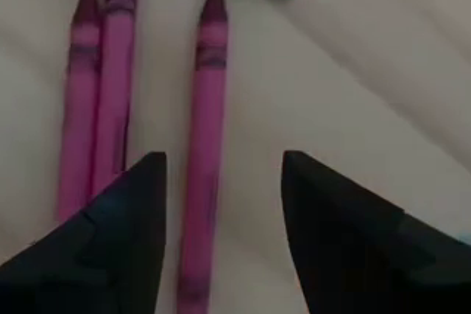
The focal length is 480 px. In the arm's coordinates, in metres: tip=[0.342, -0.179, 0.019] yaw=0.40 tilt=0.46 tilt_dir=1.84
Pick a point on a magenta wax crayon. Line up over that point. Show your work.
Magenta wax crayon: pixel (208, 114)
Where the gripper would land: (218, 164)
Error right in the image ≈ -0.002 m
Error up in the image ≈ 0.013 m
Image right, in the arm's axes = (cos(yaw), sin(yaw)) = (cos(0.40), sin(0.40)) = (0.921, 0.389)
Image up, in the arm's axes = (-sin(yaw), cos(yaw)) = (-0.389, 0.921)
Move = error right * image right + error up * image up = -0.002 * (0.921, 0.389) + 0.013 * (-0.389, 0.921) = (-0.007, 0.011) m
New position = tip + move = (0.342, -0.179) + (-0.007, 0.011) = (0.335, -0.168) m
Distance to move = sqrt((-0.007)^2 + 0.011^2) = 0.013 m
Already lined up (within 0.02 m)? 0.013 < 0.02, so yes
